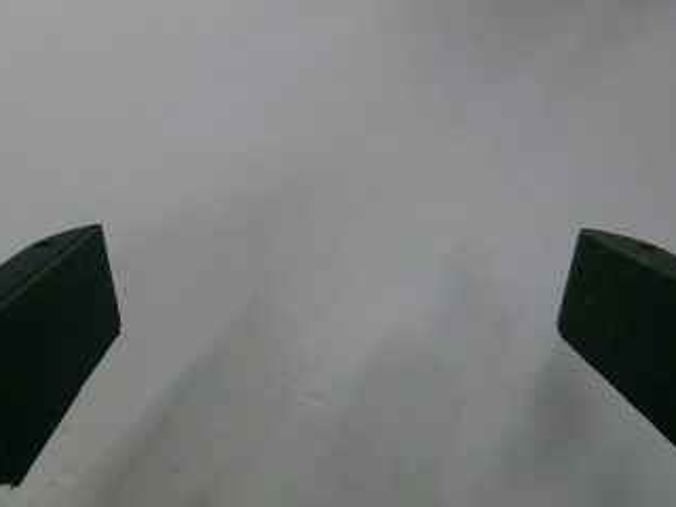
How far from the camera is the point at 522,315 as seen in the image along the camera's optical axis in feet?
0.425

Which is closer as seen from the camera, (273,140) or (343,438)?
(343,438)

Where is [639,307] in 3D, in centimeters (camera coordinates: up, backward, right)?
(-0.9, -7.9, 4.9)

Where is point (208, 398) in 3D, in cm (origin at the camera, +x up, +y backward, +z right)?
(-3.7, -11.6, -3.4)

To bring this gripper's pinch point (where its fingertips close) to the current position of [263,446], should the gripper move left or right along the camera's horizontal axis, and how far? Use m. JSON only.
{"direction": "left", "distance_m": 0.020}

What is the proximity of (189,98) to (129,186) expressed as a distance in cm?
4.7

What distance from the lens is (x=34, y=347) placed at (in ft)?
0.213

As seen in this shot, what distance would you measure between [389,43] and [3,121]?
0.160 metres

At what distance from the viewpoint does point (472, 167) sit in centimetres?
15.8

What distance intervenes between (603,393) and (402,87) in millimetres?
124

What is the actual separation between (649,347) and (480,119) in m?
0.114

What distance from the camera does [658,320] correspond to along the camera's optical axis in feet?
0.247

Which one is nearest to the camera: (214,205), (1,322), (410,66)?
(1,322)

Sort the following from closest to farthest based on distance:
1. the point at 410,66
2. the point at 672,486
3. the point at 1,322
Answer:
the point at 1,322 → the point at 672,486 → the point at 410,66

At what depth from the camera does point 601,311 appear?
87 mm

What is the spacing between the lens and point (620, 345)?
0.083 metres

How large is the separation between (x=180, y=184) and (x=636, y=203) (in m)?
0.148

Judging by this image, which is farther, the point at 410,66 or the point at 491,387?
the point at 410,66

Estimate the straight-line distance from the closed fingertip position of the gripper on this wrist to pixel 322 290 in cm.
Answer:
2.4

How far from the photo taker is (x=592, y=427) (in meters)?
0.114

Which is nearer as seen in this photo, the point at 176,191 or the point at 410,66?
the point at 176,191

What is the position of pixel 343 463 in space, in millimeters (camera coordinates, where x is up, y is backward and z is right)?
(-50, -109, 1)

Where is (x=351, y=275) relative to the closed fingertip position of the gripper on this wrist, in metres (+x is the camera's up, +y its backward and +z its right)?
(-0.004, -0.024, 0.002)

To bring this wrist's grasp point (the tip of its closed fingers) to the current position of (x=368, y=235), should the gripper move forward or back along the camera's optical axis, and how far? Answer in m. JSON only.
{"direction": "forward", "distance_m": 0.031}

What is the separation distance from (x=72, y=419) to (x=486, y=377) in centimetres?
10.7

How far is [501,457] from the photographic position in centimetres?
11.0

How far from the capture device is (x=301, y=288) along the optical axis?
133 mm
